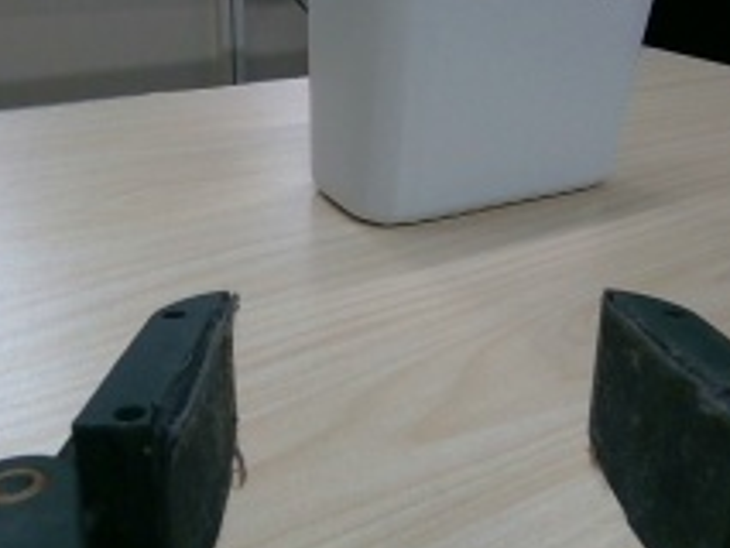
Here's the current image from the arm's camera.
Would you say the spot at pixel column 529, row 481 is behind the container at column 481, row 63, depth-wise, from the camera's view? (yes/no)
no

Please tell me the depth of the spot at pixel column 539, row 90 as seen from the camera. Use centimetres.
31.4

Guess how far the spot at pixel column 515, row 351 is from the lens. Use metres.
0.238

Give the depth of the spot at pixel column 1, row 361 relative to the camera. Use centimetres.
21.8

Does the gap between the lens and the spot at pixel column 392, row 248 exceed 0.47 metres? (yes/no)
no

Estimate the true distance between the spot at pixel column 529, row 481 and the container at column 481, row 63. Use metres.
0.170

